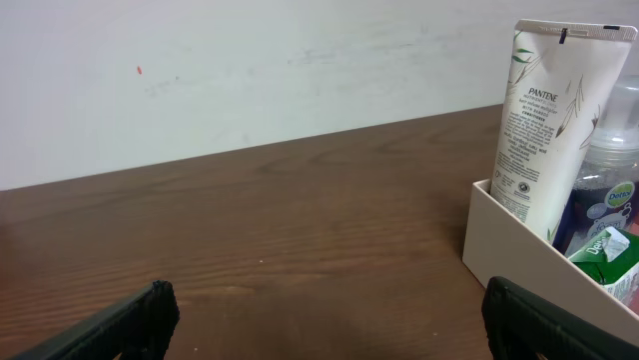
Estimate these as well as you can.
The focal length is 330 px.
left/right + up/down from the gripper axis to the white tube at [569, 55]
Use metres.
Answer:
The sideways and vertical offset from the gripper's axis to the white tube at [569, 55] is 0.143 metres right and 0.055 metres up.
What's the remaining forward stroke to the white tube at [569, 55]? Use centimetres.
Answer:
It's 13.0 centimetres.
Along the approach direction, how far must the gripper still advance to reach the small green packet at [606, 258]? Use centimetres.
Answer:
9.9 centimetres along the approach axis.
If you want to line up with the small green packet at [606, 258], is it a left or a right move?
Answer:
right
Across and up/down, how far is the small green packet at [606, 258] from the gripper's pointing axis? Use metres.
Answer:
To center the small green packet at [606, 258] on the tool axis, the gripper moves 0.188 metres right and 0.068 metres down.
